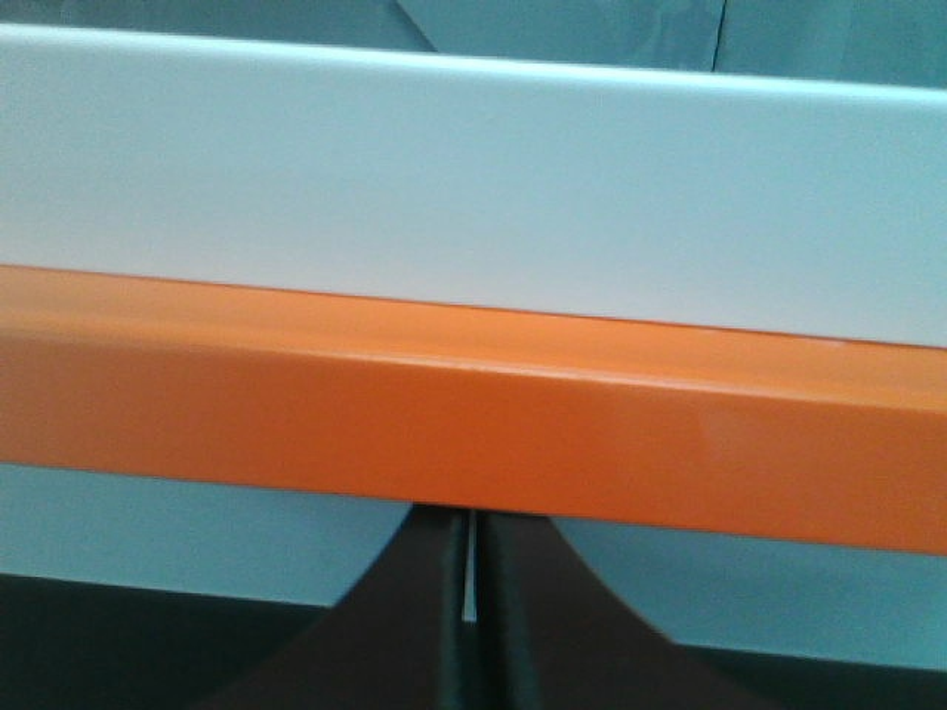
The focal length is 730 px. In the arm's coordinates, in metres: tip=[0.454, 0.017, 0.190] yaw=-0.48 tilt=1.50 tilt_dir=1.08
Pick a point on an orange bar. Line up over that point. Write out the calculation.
Orange bar: pixel (787, 437)
Spot straight below the gripper: (478, 515)
Offset right in the picture ~ 0.037 m
Offset up in the picture ~ -0.018 m, ignoring height (the point only appears above the landing spot because of the viewpoint)
Picture right, in the arm's axes = (cos(yaw), sin(yaw)) = (cos(-0.48), sin(-0.48)) = (0.887, -0.462)
Picture up, in the arm's axes = (-sin(yaw), cos(yaw)) = (0.462, 0.887)
Move = offset right * picture right + offset up * picture up = 0.037 * (0.887, -0.462) + (-0.018) * (0.462, 0.887) = (0.025, -0.033) m
Goal = tip + move = (0.454, 0.017) + (0.025, -0.033) = (0.479, -0.016) m
Length of the move = sqrt(0.025**2 + (-0.033)**2) = 0.041 m
Lined up before the move (within 0.02 m)? 0.041 >= 0.02, so no
